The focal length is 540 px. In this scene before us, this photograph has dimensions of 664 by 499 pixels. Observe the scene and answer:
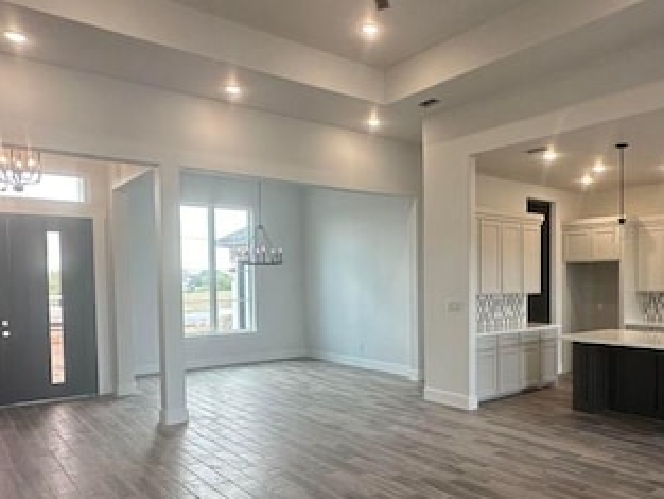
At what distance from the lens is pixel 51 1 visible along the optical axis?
4848mm

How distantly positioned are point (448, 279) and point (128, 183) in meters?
4.29

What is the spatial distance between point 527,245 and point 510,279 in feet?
2.06

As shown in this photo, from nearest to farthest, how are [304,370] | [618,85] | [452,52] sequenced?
[618,85]
[452,52]
[304,370]

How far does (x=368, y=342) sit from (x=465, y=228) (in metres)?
3.75

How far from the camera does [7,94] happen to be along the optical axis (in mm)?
5640

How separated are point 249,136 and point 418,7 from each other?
2.70 m

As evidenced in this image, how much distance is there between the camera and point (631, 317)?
766cm

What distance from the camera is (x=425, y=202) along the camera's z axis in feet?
22.7

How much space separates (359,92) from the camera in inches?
250

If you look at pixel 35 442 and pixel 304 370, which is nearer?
pixel 35 442

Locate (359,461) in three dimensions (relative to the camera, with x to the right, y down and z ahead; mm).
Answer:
(265, 1822, 4513)

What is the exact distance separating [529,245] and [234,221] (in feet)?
18.5

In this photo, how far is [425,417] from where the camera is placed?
232 inches

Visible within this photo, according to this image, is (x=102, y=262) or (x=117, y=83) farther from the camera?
(x=102, y=262)

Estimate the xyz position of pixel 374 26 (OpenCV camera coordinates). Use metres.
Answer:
(0.47, -2.06, 5.39)

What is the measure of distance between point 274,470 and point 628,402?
12.6 ft

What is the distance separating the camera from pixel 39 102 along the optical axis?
5.78 metres

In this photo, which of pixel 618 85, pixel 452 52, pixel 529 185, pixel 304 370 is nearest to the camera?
pixel 618 85

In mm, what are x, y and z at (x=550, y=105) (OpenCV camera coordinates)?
(2201, -1414, 5246)

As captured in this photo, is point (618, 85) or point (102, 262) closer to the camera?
point (618, 85)

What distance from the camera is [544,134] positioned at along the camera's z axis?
17.6 feet

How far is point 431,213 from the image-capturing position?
6837 millimetres
